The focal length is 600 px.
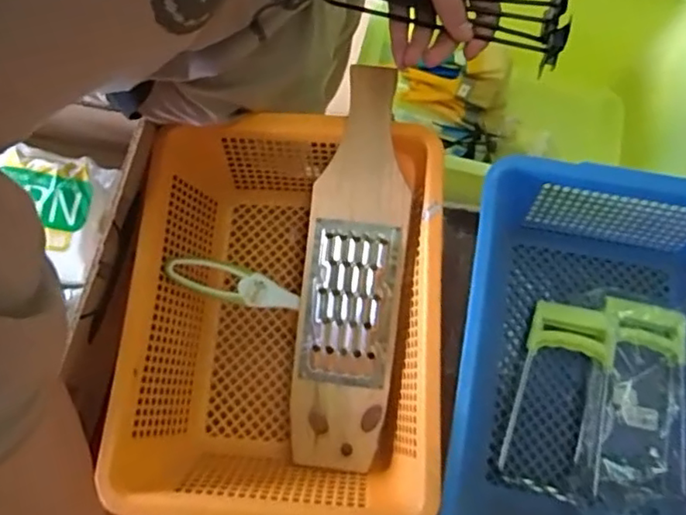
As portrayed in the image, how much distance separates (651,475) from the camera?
61.6cm

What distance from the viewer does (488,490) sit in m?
0.642

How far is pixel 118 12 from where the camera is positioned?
28.2 cm

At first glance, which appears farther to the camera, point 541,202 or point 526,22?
point 541,202

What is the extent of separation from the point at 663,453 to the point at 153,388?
502 millimetres

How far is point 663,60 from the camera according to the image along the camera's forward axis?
3.243 feet

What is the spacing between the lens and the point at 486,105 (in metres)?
1.084

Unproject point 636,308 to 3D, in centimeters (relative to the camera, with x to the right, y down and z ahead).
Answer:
(31.0, 5.1, 64.6)

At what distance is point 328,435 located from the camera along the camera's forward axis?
0.603 metres

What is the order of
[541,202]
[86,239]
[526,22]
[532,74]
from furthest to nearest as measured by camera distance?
[532,74]
[541,202]
[86,239]
[526,22]

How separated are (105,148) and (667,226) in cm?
62.8

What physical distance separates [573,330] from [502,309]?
77 mm

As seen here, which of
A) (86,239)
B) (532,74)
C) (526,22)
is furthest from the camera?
(532,74)

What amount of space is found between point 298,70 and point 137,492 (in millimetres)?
417

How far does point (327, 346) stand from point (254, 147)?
219 millimetres

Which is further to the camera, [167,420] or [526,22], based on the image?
[167,420]

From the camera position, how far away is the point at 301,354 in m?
0.601

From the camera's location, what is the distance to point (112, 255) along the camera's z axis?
1.819 ft

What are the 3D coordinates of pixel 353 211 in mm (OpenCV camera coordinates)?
(10, -47, 583)

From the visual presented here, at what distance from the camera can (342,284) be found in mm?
578

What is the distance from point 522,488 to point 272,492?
0.260 m

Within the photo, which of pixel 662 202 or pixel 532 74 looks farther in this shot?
pixel 532 74

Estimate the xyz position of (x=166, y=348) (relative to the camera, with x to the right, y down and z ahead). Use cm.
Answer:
(-17.2, 8.5, 60.0)
